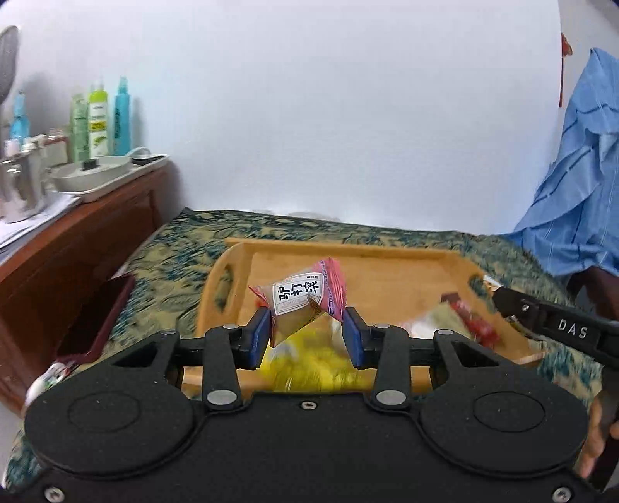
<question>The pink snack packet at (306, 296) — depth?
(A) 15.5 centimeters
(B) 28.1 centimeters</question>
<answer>A</answer>
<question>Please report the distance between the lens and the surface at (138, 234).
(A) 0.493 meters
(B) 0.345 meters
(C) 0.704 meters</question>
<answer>A</answer>
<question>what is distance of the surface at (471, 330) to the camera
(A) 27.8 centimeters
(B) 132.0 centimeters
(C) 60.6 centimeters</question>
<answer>A</answer>
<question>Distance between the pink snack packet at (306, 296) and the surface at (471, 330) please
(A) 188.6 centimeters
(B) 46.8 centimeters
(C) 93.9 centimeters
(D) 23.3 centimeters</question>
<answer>D</answer>
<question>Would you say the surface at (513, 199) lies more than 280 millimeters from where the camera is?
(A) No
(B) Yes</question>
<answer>B</answer>
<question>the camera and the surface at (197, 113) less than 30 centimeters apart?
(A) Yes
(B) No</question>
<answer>B</answer>
